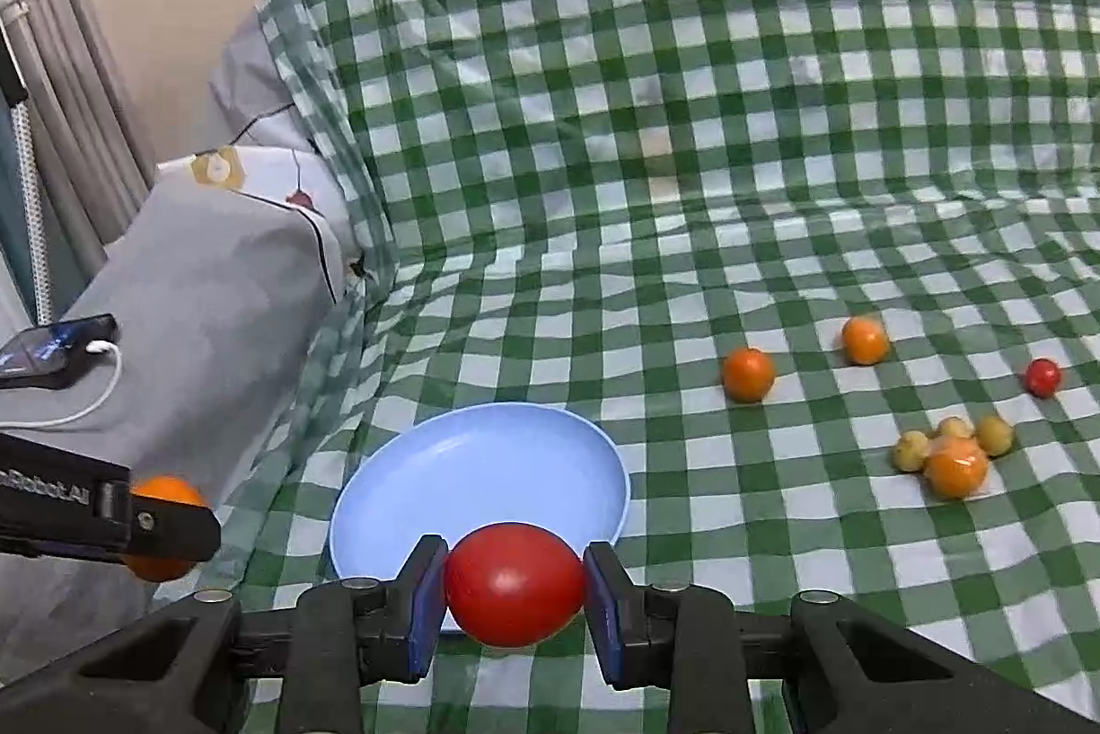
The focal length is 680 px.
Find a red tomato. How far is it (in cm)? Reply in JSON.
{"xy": [514, 583], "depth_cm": 12.3}
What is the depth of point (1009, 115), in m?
0.564
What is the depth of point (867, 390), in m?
0.446
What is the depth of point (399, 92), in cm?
69.4
